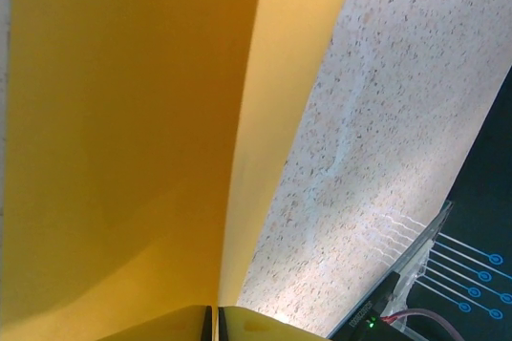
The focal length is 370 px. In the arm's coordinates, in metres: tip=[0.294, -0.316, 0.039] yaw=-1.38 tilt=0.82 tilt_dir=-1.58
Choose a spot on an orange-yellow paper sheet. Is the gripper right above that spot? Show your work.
Orange-yellow paper sheet: pixel (162, 74)
Spot straight below the gripper: (146, 264)
Gap right in the image ≈ 0.010 m
Gap up in the image ≈ 0.054 m
Image right, in the arm's axes = (cos(yaw), sin(yaw)) = (cos(-1.38), sin(-1.38)) = (0.190, -0.982)
Image up, in the arm's axes = (-sin(yaw), cos(yaw)) = (0.982, 0.190)
Move = gap right * image right + gap up * image up = 0.010 * (0.190, -0.982) + 0.054 * (0.982, 0.190) = (0.055, 0.000) m
Goal = tip + move = (0.294, -0.316) + (0.055, 0.000) = (0.349, -0.316) m
Distance to move = sqrt(0.055^2 + 0.000^2) = 0.055 m
Lined up (within 0.02 m)? 0.055 >= 0.02, so no
